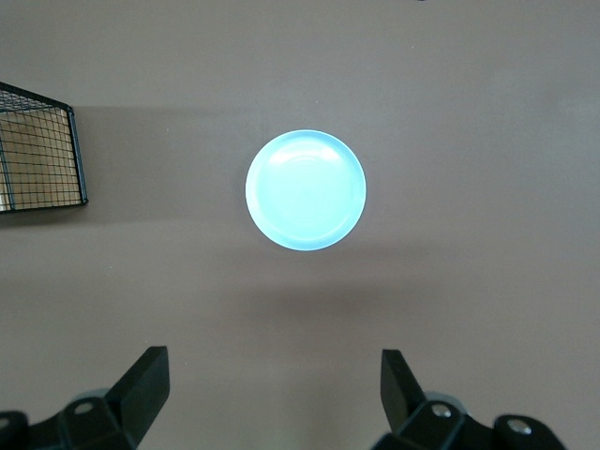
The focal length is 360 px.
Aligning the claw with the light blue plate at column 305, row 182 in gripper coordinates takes 19 mm right and 81 mm up.
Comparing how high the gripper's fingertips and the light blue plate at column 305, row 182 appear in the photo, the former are lower.
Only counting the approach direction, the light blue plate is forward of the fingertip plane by 409 mm.
